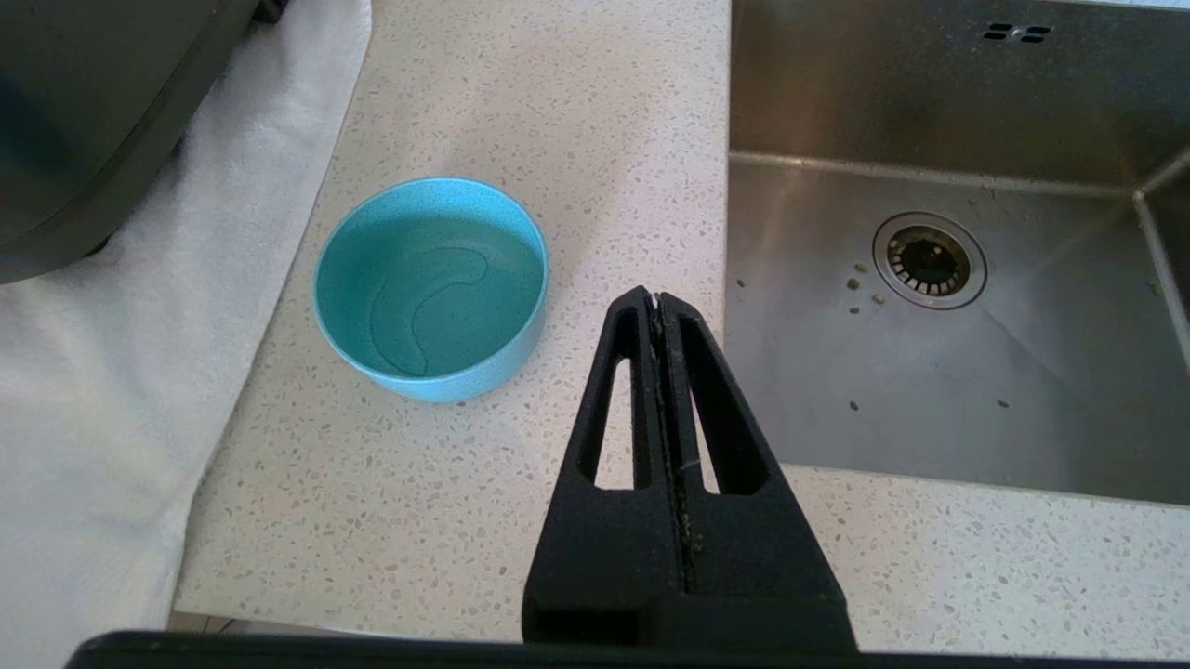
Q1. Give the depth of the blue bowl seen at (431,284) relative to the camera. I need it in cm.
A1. 33.9 cm

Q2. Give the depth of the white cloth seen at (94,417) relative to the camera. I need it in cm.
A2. 31.1 cm

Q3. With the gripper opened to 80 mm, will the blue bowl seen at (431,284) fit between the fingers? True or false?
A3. false

